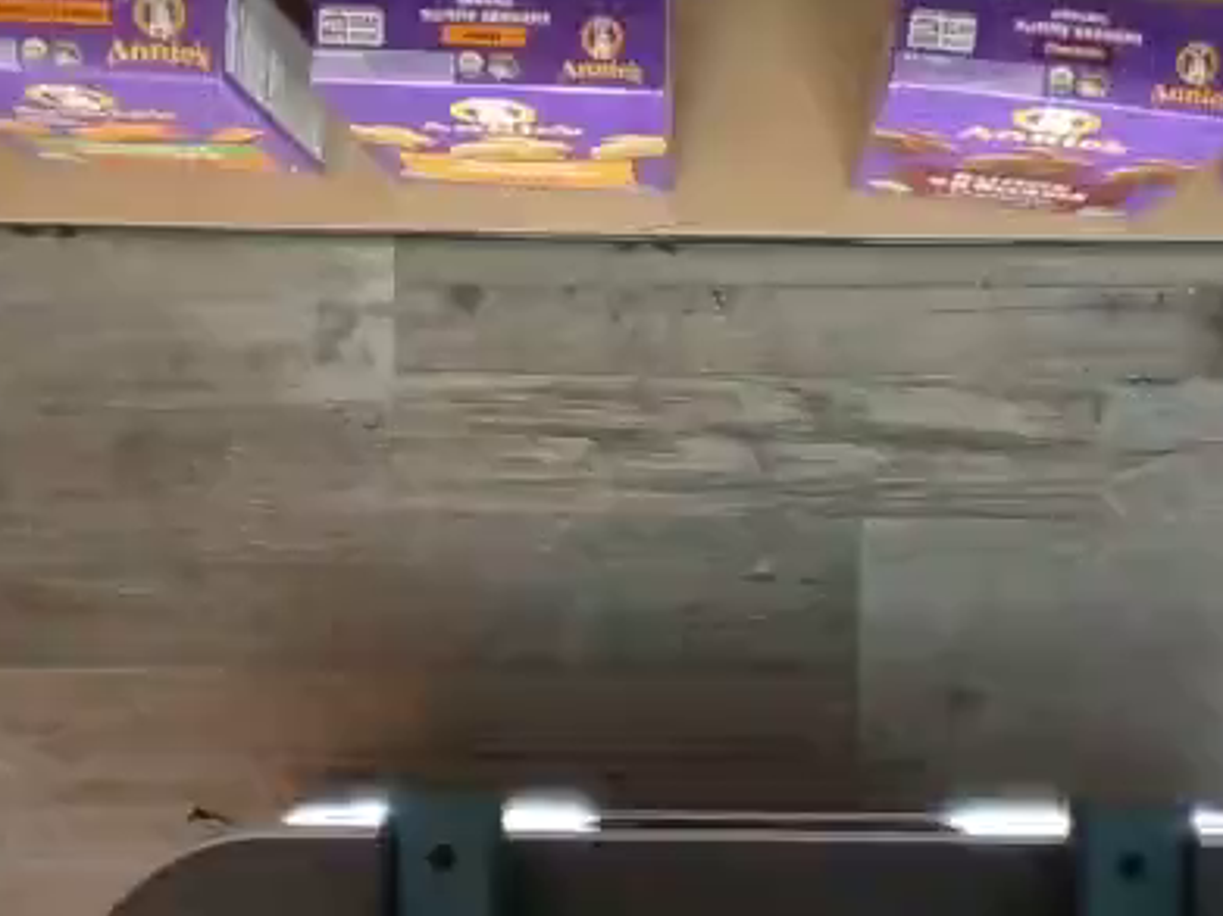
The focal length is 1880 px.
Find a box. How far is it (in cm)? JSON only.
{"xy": [470, 76], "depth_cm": 72.9}
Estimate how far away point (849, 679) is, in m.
0.99
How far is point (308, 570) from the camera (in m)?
1.00
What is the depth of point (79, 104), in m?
0.79
